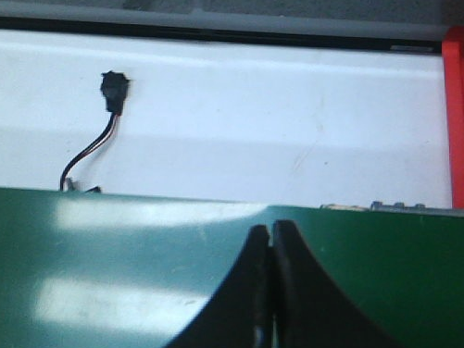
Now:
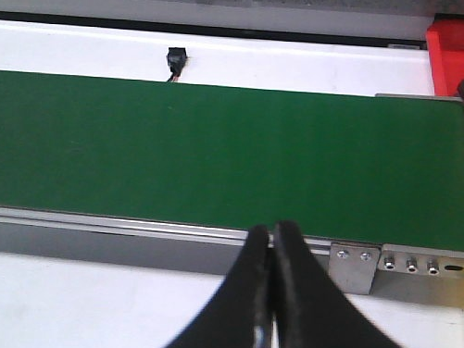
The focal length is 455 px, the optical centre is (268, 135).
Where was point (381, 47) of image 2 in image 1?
[381, 52]
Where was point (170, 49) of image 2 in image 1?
[105, 76]
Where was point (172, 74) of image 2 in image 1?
[111, 114]
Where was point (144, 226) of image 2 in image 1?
out of view
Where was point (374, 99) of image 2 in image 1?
[366, 220]
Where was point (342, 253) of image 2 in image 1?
out of view
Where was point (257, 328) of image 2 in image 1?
on the gripper
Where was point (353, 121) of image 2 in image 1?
[337, 263]
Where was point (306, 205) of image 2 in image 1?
out of view
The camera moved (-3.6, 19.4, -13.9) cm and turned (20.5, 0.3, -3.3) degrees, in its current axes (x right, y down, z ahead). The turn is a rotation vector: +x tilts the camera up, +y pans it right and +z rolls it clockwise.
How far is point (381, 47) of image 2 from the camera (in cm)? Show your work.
Match in image 1: (381, 52)
Lens distortion: small
With the camera's turn undone = (381, 52) rotated by (-20.5, -0.3, 3.3) degrees = (379, 223)
Parallax in y = 223 - 47 = 176 px
Pixels from centre = 223 - 135 = 88 px
Depth = (focal length * move down - pixels from centre * move ahead) / parallax = (455 * 19.4 - 88 * (-13.9)) / 176 = (8827 - (-1223.2)) / 176 = 10050.2 / 176 = 57.1 cm
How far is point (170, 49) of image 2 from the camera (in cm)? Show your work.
Match in image 1: (105, 76)
Lens distortion: small
With the camera's turn undone = (105, 76) rotated by (-20.5, -0.3, 3.3) degrees = (99, 231)
Parallax in y = 231 - 49 = 182 px
Pixels from centre = 231 - 135 = 96 px
Depth = (focal length * move down - pixels from centre * move ahead) / parallax = (455 * 19.4 - 96 * (-13.9)) / 182 = (8827 - (-1334.4)) / 182 = 10161.4 / 182 = 55.8 cm
